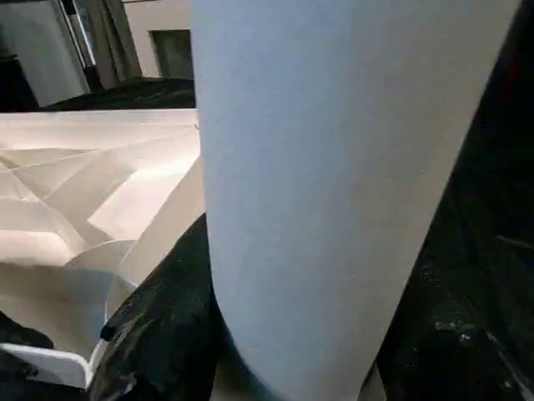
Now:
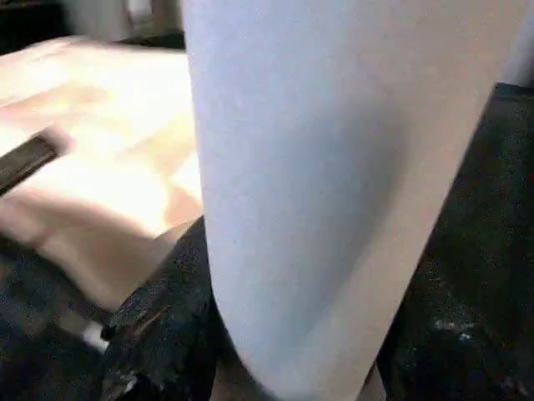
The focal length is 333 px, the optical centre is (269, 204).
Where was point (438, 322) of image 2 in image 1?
on the gripper
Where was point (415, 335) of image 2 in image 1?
on the gripper
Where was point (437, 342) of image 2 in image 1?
on the gripper
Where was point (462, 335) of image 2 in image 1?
on the gripper
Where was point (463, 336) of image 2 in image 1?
on the gripper
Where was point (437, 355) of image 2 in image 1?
on the gripper
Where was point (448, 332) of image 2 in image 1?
on the gripper
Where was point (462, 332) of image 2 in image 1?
on the gripper
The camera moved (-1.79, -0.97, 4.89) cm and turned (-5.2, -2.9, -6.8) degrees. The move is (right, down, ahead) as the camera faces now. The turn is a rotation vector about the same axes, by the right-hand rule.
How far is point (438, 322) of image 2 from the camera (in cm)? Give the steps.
Match in image 1: it moves with the camera, so can't triangulate
Depth ≈ 6.5 cm
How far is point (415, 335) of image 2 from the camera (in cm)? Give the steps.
Match in image 1: it moves with the camera, so can't triangulate
Depth ≈ 6.7 cm
